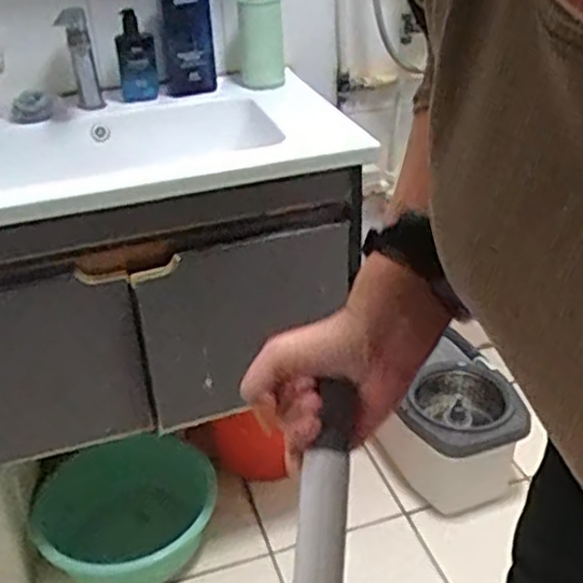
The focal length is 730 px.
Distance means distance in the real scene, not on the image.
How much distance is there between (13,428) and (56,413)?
0.253 ft

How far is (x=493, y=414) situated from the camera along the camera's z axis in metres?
1.515

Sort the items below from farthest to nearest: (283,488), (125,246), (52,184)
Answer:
(283,488) > (52,184) > (125,246)

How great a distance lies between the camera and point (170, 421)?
1.231 meters

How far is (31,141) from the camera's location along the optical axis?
4.237 feet

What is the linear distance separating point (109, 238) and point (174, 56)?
481 millimetres

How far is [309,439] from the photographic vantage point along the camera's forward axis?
19.27 inches

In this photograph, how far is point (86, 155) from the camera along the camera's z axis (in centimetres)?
132.4

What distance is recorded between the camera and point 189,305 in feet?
3.784

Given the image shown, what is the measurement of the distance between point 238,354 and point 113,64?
62.0 cm

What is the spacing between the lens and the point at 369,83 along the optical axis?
1.573 metres

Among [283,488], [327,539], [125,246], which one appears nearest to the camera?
[327,539]

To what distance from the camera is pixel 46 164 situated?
1.284 meters

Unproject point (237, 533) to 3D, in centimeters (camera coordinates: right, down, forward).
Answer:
(-11.2, 50.3, 154.5)

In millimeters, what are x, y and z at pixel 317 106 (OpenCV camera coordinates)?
(54, -385, 1497)

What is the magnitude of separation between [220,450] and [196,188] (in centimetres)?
70.6

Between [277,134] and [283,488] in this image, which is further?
[283,488]

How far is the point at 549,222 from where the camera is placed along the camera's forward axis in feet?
0.959

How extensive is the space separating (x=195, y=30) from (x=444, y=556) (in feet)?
3.787

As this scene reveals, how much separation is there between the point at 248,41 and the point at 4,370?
73.6cm

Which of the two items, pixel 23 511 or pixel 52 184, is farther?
pixel 23 511

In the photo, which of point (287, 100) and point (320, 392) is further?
point (287, 100)

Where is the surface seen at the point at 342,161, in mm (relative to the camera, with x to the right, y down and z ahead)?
(82, -212, 1178)
